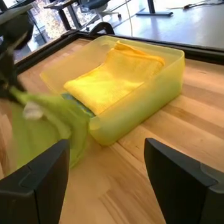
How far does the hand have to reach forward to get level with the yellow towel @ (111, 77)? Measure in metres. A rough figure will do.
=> 0.30 m
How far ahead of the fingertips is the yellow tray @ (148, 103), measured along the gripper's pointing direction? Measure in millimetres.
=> 189 mm
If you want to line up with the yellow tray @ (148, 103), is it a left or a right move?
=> right
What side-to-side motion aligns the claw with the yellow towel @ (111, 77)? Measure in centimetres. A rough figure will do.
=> right 3 cm
